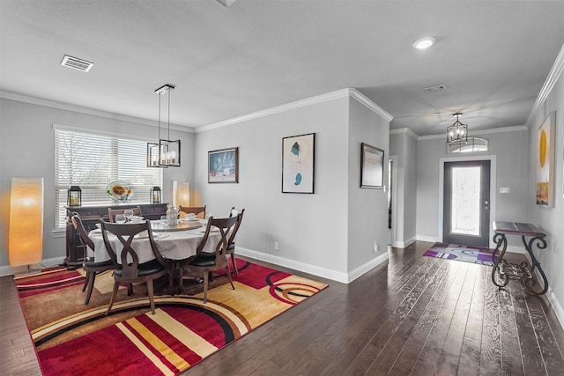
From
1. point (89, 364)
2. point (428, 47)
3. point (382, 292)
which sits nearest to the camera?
point (89, 364)

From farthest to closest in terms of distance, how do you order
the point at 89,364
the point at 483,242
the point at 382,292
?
the point at 483,242 → the point at 382,292 → the point at 89,364

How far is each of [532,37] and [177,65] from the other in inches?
133

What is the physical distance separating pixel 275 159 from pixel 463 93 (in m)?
2.89

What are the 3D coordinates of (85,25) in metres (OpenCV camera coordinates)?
(-1.63, -1.35, 2.25)

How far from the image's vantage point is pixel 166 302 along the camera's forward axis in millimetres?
3021

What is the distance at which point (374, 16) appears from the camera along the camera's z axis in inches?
82.1

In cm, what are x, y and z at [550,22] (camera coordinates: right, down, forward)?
(209, -129, 212)

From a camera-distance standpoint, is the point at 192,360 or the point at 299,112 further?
the point at 299,112

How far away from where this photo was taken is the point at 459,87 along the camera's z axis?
3.50 m

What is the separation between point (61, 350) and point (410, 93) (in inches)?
184

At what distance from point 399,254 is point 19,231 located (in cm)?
631

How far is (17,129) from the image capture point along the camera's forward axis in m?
4.10

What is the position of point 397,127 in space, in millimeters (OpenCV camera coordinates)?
(2491, -1317, 5887)

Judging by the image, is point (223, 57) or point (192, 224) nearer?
point (223, 57)

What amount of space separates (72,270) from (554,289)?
20.6 feet

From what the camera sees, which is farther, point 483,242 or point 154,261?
point 483,242

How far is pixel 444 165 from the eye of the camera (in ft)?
21.3

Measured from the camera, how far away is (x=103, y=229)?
8.84ft

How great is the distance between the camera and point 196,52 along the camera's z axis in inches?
106

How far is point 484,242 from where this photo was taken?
6.04m

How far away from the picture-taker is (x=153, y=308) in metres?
2.75

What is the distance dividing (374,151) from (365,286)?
6.83ft
